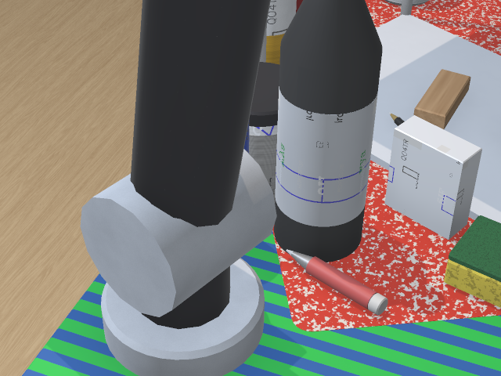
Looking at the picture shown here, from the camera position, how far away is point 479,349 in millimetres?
726

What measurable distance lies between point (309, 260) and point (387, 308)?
7.4 cm

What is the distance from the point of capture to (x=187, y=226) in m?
0.623

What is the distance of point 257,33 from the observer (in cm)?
53.6

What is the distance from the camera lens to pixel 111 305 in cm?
70.9

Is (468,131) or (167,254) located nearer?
(167,254)

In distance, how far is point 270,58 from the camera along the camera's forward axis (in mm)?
1029

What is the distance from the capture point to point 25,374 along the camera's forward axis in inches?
27.67

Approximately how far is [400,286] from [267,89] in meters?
0.198

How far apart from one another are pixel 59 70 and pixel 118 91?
20.7 centimetres

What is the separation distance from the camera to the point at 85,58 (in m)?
2.759

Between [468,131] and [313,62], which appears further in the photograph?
[468,131]

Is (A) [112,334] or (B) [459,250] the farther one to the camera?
(B) [459,250]

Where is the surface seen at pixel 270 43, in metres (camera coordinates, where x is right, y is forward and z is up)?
(0.021, 1.017, 0.154)

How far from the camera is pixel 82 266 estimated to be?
208.4 centimetres

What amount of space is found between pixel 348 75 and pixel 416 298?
0.199 metres

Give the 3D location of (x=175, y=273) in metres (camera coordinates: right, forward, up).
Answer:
(-0.048, 0.617, -0.055)
